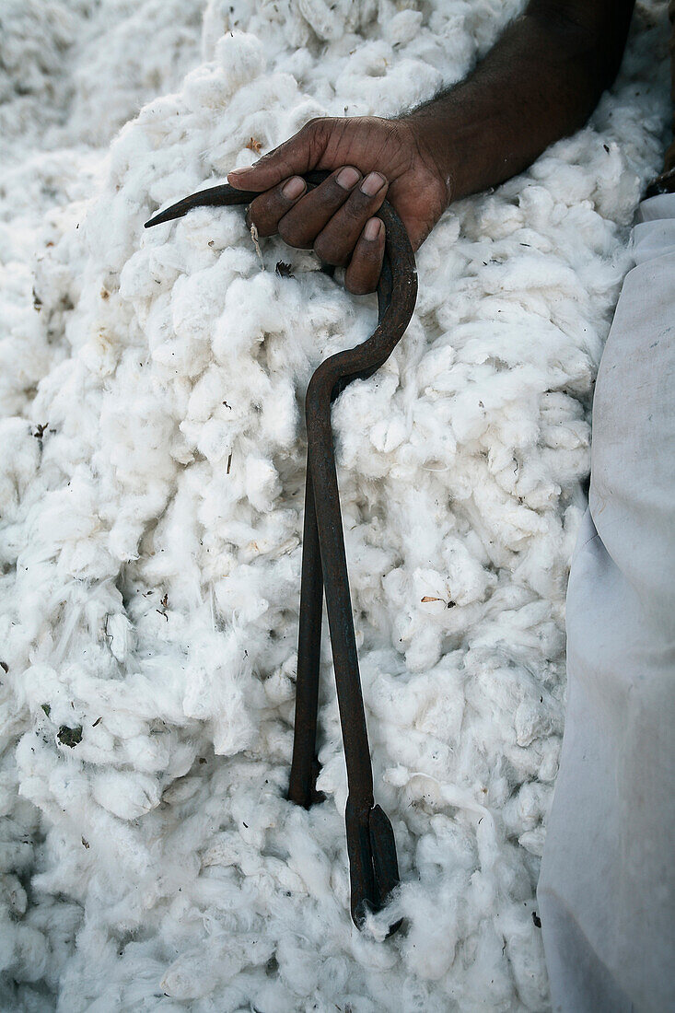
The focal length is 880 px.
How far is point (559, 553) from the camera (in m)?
0.467
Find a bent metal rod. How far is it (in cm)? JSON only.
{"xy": [333, 573], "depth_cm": 44.8}
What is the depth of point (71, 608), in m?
0.502
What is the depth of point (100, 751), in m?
0.466
